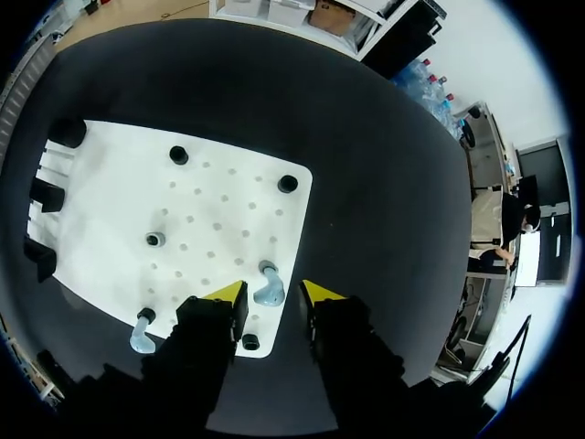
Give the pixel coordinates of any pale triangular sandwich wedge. Pale triangular sandwich wedge not visible
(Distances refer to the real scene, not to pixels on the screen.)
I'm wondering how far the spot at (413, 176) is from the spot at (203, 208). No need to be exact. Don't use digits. Twenty-two centimetres
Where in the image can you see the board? (120, 202)
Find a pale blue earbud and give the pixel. (270, 289)
